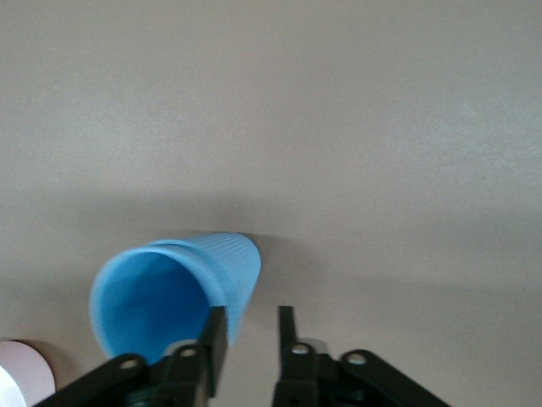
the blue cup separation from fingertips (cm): 8.2
